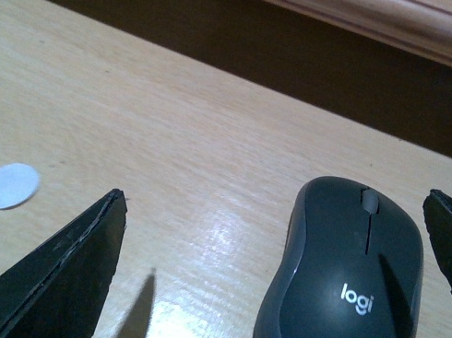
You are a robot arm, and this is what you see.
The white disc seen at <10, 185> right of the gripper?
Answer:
Nope.
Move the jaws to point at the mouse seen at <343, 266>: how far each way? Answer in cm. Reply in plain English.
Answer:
3 centimeters to the right and 4 centimeters down, roughly.
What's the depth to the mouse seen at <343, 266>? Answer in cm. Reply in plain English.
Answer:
Maybe 13 centimeters.
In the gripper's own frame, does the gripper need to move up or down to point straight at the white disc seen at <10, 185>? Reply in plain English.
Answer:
In the tool frame, pointing straight at the white disc seen at <10, 185> requires the gripper to move down.
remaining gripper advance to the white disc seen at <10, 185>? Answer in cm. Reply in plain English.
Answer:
About 6 centimeters.
